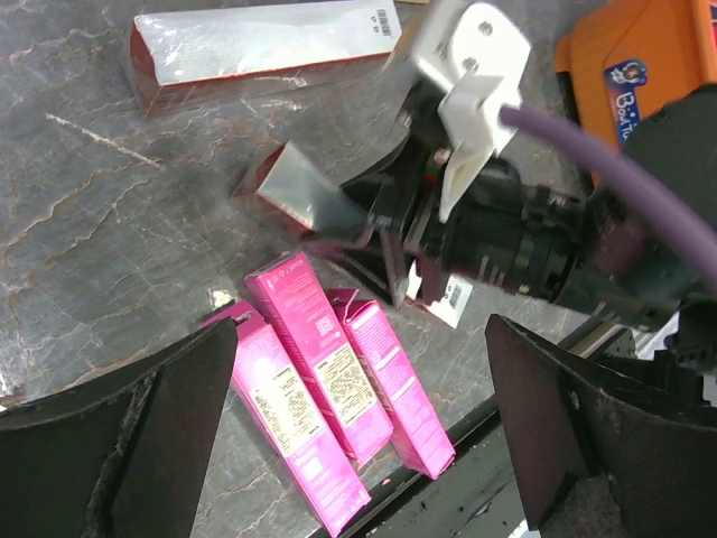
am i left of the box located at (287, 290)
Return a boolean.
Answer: False
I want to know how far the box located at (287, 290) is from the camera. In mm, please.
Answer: 299 millimeters.
